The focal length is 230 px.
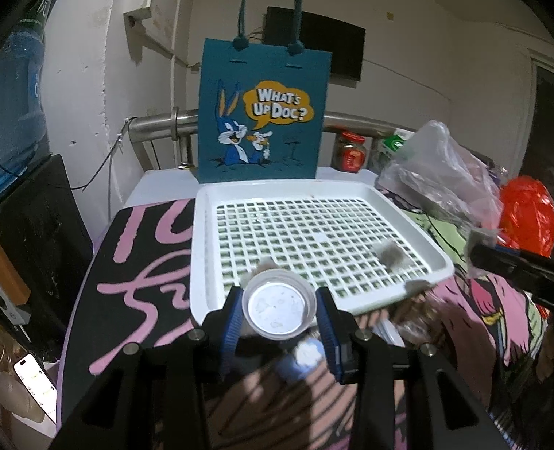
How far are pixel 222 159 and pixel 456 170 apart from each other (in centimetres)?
49.4

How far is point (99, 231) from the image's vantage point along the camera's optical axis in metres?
0.386

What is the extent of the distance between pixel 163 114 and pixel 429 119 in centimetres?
239.1

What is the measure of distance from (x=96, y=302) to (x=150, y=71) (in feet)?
2.099

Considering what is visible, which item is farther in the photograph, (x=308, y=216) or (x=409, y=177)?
(x=409, y=177)

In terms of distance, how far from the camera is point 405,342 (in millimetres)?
175

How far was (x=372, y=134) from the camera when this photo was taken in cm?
59.0

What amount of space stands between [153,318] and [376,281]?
0.242 meters

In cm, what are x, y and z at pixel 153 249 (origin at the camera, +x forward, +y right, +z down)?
(25.9, -16.1, 3.1)

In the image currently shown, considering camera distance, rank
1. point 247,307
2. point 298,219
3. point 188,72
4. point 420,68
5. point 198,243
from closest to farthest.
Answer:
point 247,307 < point 198,243 < point 298,219 < point 188,72 < point 420,68

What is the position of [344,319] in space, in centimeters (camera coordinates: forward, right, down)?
(8.7, 2.9, 4.0)

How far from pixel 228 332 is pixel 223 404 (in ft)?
0.345

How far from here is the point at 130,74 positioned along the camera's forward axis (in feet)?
1.118

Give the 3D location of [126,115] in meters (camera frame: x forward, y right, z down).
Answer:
(0.372, -0.333, -0.247)

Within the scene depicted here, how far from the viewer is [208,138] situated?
1.309ft

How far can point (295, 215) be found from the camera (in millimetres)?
335

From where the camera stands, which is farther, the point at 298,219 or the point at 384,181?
the point at 384,181

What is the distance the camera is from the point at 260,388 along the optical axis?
0.143 m

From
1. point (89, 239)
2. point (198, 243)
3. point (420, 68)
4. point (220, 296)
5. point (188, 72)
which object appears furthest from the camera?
point (420, 68)

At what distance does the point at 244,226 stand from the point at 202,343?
0.765ft

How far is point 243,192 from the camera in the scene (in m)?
0.356

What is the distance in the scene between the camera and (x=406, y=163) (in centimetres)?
45.4
